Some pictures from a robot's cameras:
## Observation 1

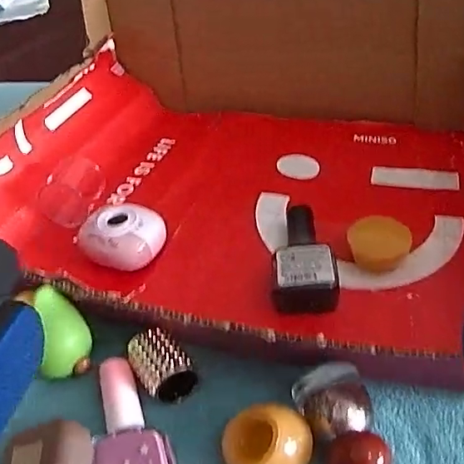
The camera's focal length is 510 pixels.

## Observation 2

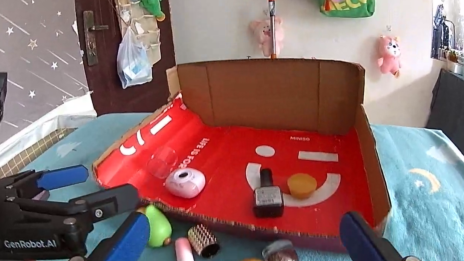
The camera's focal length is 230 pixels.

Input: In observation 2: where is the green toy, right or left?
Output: left
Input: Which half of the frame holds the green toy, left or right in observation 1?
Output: left
